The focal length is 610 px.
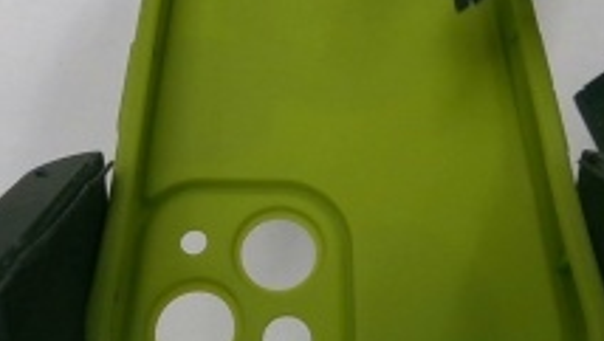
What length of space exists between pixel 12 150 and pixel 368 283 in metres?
0.21

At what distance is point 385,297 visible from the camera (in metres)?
0.09

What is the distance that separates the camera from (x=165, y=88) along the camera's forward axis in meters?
0.10

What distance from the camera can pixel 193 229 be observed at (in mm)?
93

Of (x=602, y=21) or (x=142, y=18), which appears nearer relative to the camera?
(x=142, y=18)

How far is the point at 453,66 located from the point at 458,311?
42 mm

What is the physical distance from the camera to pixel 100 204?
8.7 centimetres

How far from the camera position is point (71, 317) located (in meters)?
0.08

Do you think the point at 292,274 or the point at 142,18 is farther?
the point at 292,274

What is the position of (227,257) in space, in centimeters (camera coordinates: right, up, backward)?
(-1.1, -1.3, -9.0)

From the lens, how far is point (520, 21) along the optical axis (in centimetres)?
10.4

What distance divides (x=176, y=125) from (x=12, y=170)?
177mm

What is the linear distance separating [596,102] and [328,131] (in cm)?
5.9

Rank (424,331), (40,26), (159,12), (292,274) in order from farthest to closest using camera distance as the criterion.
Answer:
(40,26), (292,274), (159,12), (424,331)

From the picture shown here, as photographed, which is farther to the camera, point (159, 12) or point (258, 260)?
point (258, 260)

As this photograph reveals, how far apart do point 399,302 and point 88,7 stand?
0.741 ft

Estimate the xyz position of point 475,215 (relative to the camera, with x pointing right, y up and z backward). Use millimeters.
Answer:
(26, -7, -93)

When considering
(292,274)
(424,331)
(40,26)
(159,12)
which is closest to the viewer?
(424,331)

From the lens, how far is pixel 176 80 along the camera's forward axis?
0.10 metres

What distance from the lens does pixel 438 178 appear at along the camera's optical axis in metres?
0.10

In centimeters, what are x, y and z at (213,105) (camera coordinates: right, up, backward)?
(-1.5, 1.1, -10.1)

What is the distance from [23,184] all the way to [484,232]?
66 millimetres

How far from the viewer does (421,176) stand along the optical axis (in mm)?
96
